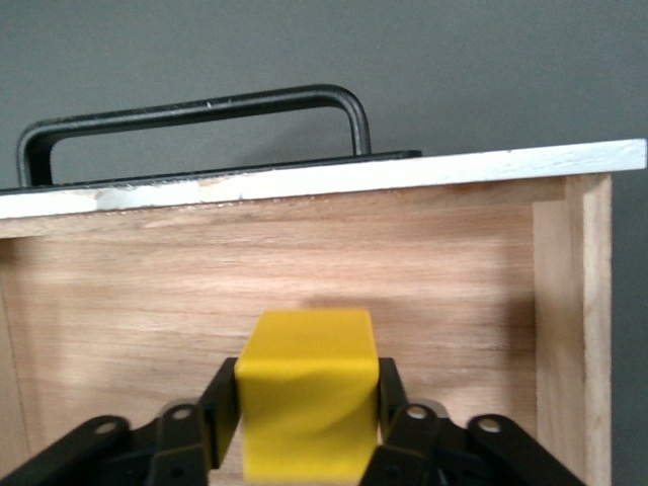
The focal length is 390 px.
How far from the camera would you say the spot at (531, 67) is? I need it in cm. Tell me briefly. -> The spot at (531, 67) sits 26.2 cm from the camera.
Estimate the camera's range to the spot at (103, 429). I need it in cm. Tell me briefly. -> In camera coordinates, the spot at (103, 429) has a depth of 10.6 cm.
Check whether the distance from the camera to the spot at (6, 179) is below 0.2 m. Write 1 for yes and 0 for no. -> 0
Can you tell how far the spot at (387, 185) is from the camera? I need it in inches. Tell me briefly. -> The spot at (387, 185) sits 4.9 in from the camera.
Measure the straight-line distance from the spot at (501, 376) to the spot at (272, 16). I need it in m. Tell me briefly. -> The distance separating the spot at (501, 376) and the spot at (272, 16) is roughly 0.274 m.
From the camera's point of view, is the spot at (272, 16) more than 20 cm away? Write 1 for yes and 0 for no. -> 1
